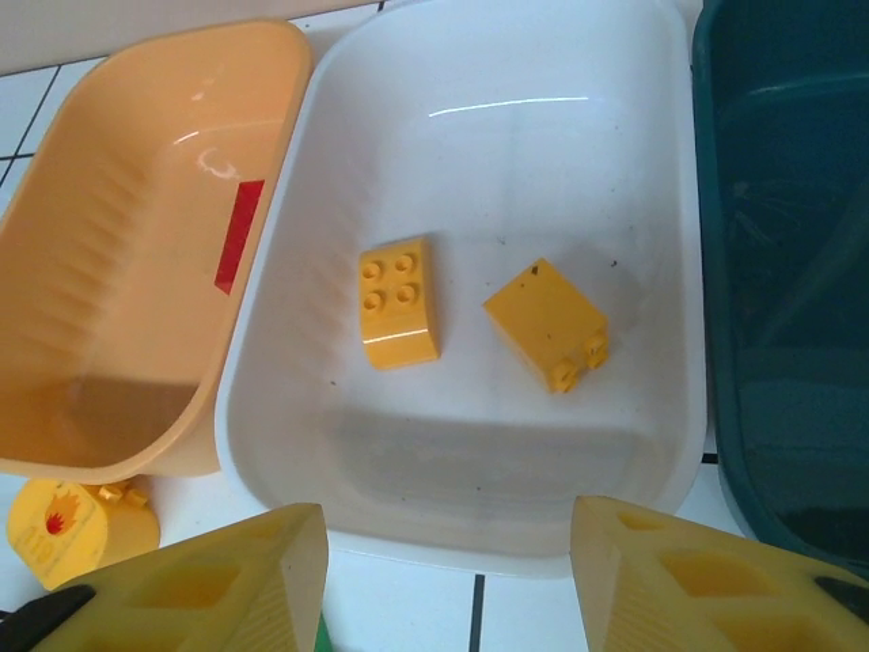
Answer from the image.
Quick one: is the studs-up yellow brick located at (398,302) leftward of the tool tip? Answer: Yes.
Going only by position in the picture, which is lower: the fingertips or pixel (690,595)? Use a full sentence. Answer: In the picture, pixel (690,595) appears lower than the fingertips.
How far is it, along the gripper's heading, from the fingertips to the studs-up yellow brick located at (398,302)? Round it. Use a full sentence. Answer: The fingertips would come level with the studs-up yellow brick located at (398,302) after a forward move of 15 cm.
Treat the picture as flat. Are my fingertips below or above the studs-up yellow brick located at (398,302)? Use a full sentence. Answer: In the picture, the fingertips are below the studs-up yellow brick located at (398,302).
